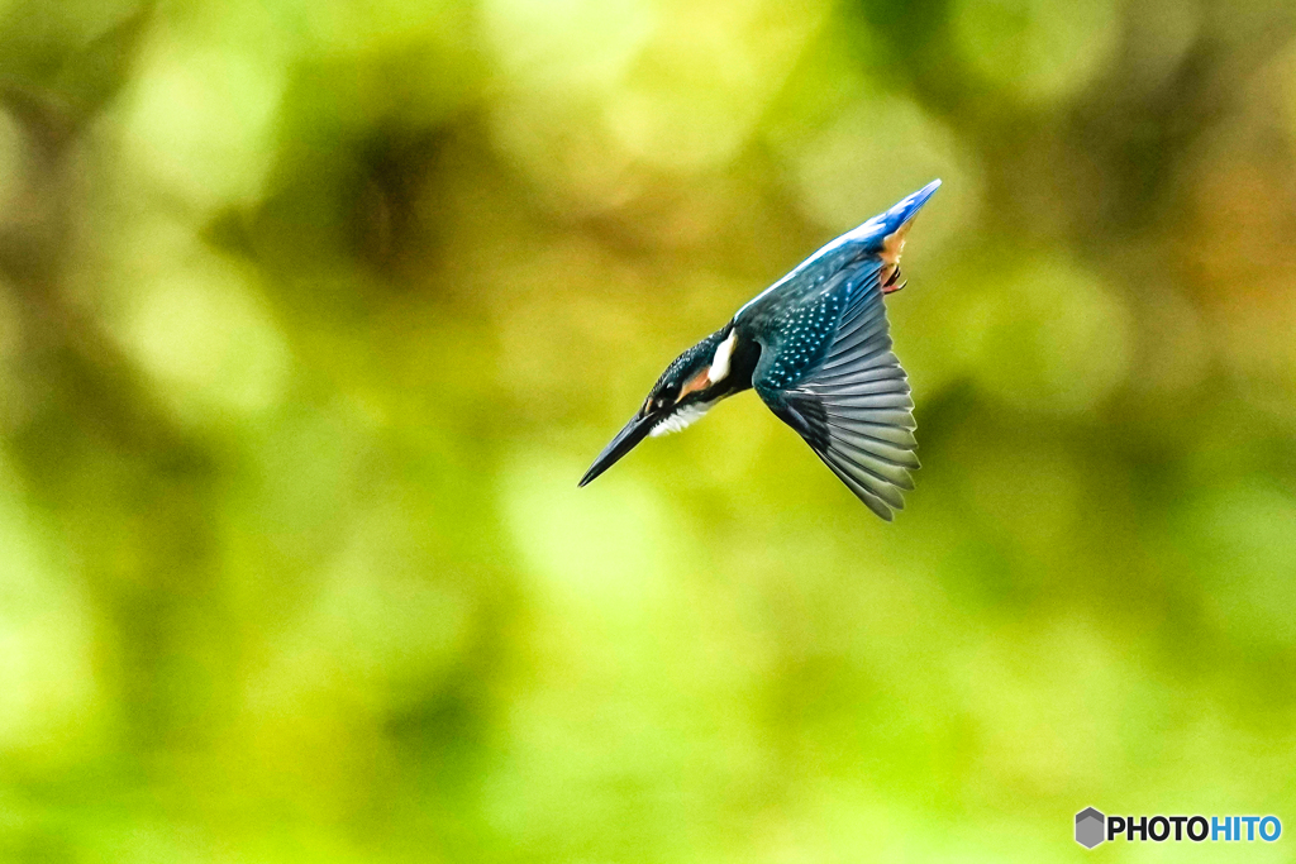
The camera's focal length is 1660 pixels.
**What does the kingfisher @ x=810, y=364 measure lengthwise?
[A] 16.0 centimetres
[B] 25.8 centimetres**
A

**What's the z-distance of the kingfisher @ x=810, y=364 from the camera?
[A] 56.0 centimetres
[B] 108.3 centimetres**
A

